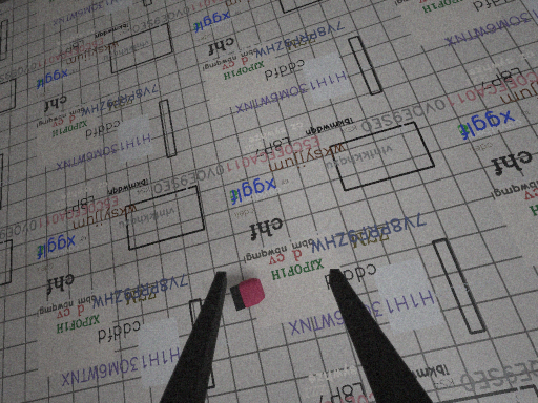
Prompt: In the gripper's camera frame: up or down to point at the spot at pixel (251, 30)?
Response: up

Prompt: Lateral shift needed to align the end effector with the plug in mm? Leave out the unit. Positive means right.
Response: -24

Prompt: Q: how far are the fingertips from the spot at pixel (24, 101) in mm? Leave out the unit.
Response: 427

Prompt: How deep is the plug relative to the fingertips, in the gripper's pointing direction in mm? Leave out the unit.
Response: 44

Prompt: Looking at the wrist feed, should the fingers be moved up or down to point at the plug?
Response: down

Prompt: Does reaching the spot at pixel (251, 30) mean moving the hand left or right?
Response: left

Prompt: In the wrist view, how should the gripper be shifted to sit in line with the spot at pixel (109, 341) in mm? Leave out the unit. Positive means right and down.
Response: -165, +116

